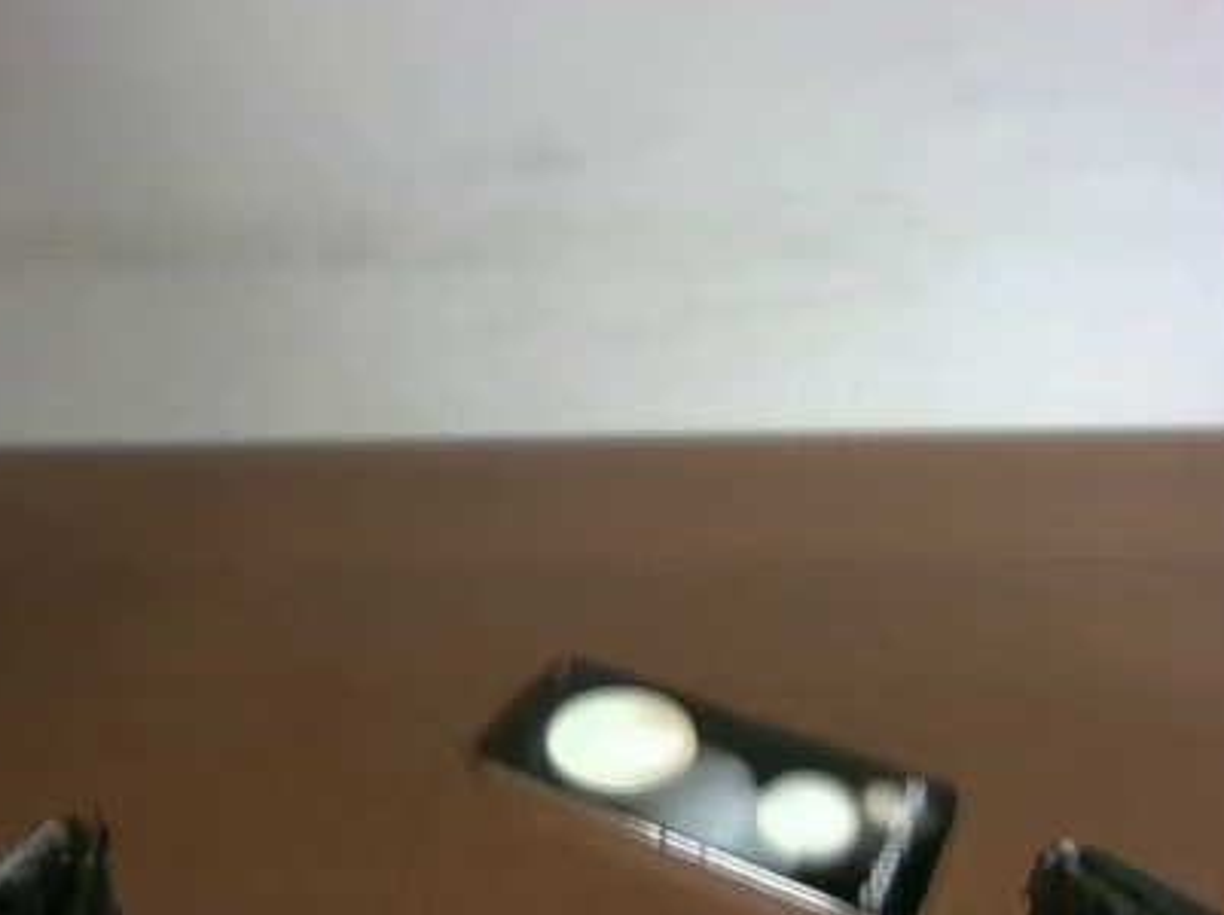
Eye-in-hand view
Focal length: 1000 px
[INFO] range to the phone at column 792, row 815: 13.7 inches
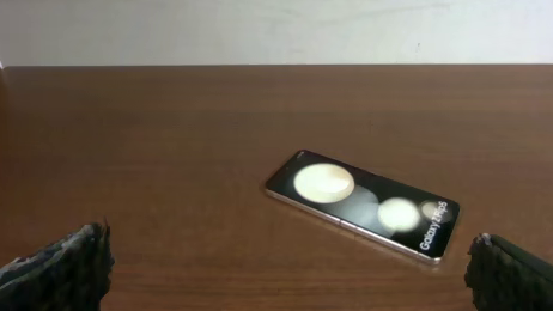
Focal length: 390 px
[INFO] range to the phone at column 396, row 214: 13.3 inches
